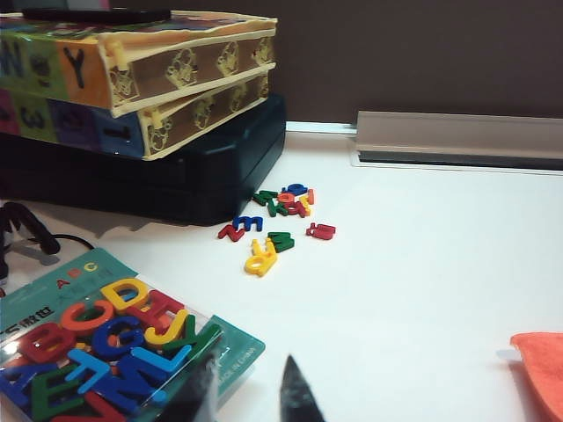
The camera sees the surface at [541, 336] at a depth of 11 inches.
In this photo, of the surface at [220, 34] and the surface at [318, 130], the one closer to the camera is the surface at [220, 34].
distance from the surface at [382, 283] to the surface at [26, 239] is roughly 14 inches
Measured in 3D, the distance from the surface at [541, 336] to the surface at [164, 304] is 10 inches.
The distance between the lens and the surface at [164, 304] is 11 inches.
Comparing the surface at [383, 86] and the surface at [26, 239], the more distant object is the surface at [383, 86].
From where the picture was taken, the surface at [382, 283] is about 14 inches away.
